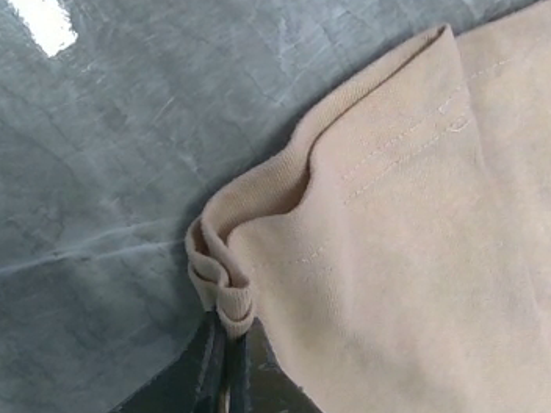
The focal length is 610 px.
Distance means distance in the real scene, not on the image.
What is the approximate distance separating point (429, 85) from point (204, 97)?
0.214 ft

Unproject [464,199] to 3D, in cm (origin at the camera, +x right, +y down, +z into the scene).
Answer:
(5.8, -0.2, 19.0)

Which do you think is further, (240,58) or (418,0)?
(418,0)

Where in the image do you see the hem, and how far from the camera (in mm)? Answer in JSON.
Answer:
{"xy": [219, 287], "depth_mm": 150}

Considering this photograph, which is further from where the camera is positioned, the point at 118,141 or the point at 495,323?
the point at 495,323

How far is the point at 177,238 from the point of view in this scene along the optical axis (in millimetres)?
150

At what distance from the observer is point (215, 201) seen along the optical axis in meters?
0.15

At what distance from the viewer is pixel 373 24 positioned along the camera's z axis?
164 millimetres

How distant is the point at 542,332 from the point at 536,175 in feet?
0.20

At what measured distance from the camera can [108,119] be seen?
5.35 inches

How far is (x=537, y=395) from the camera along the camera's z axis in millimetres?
231

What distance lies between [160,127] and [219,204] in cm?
2.3

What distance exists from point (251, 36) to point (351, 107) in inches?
1.31

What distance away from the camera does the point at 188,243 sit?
14.9cm

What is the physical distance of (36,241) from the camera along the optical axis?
13.4 cm

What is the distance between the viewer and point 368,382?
18.7cm

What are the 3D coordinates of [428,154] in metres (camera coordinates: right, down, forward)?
(0.044, -0.015, 0.179)

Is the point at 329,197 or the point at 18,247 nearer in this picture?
the point at 18,247
